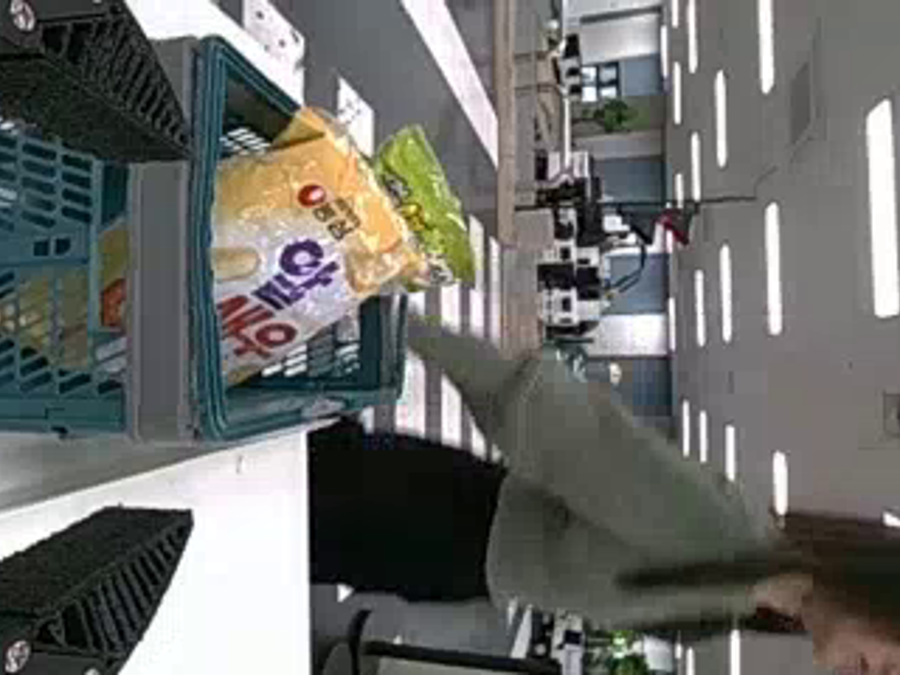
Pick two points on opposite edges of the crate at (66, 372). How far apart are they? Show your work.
Physical span ≈ 19.3 cm
Edges: (178, 40), (178, 442)
Span in pixels = 442 − 40 = 402 px
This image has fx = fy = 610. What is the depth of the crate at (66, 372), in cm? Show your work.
Distance from the camera = focal length × physical span / span in pixels = 610 × 19.3 / 402 = 29.3 cm
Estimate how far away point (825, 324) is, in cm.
456.2
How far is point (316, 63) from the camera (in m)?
2.445
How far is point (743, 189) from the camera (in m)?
7.024
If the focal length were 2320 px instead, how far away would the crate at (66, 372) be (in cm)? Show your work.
Distance from the camera = focal length × physical span / span in pixels = 2320 × 19.3 / 402 = 111.4 cm
